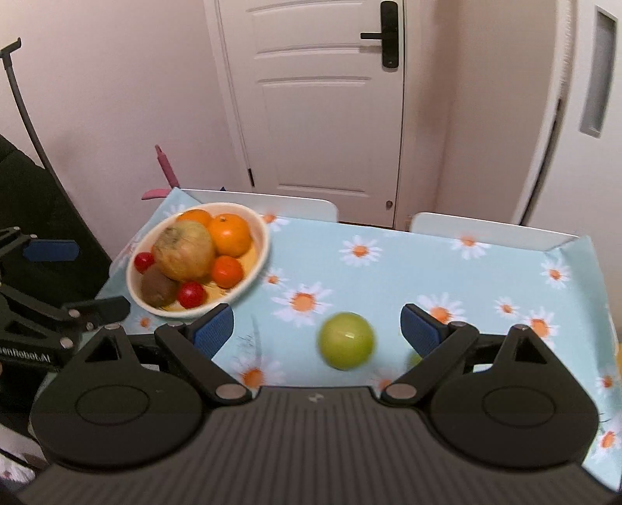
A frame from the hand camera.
The surface at (426, 89) has a depth from the camera of 0.960 m.
Checking the surface at (122, 128) against the surface at (418, 321), the farther from the camera turns out to be the surface at (122, 128).
The surface at (294, 11) and the surface at (280, 319) sit about 1.135 m from each other.
The camera depth at the surface at (294, 11) is 0.868 m.
The surface at (261, 149) appears at a camera distance of 1.371 m.
The surface at (122, 128) and the surface at (418, 321) sit about 0.986 m from each other.
